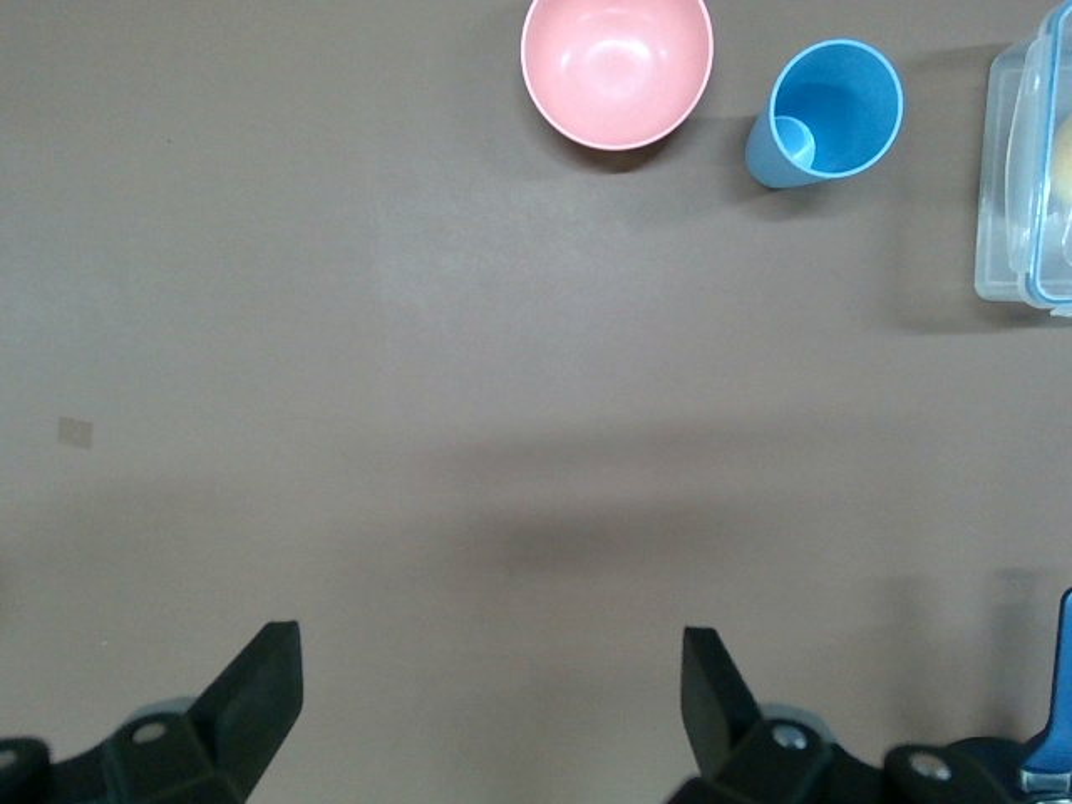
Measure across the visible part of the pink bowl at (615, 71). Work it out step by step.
True size ≈ 13.0 cm
Opposite edges: (525, 75), (709, 75)
Apparent size = 709 - 525 = 184 px
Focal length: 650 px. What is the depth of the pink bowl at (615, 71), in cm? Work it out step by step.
Distance from the camera = focal length * true size / apparent size = 650 * 13.0 / 184 = 45.9 cm
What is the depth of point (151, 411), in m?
0.55
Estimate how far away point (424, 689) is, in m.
0.58
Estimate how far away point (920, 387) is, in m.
0.52
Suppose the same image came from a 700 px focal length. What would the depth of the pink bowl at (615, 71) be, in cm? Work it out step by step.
Distance from the camera = focal length * true size / apparent size = 700 * 13.0 / 184 = 49.5 cm
